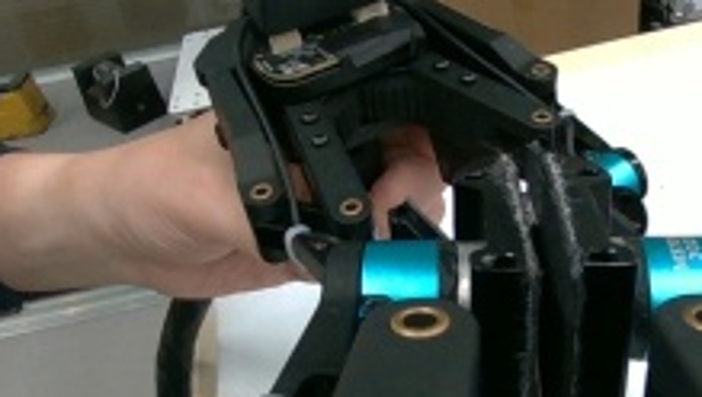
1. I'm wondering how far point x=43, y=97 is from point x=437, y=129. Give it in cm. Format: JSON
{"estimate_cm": 255.2}
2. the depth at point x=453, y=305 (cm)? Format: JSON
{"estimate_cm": 7.7}
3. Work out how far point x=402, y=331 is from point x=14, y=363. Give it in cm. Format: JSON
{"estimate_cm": 158.6}
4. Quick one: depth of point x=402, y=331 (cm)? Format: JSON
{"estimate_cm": 7.3}
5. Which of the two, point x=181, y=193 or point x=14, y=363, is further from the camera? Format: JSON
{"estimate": "point x=14, y=363"}
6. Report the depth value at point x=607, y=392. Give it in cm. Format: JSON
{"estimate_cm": 8.4}
